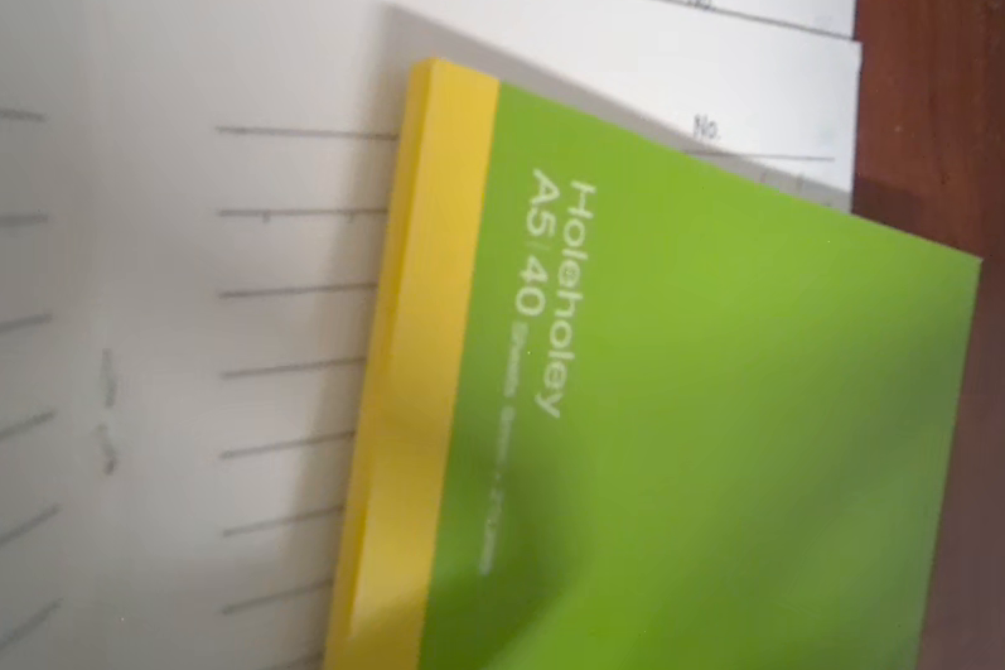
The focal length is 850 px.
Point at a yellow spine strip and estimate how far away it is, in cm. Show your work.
Location: (395, 451)
Edges: (345, 517), (438, 530)
Size in pixels = sqrt((438 - 345)^2 + (530 - 517)^2) = 94 px
True size ≈ 1.1 cm
Depth = focal length * true size / size in pixels = 850 * 1.1 / 94 = 9.9 cm
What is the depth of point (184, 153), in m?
0.087
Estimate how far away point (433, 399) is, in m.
0.096
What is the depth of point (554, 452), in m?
0.110
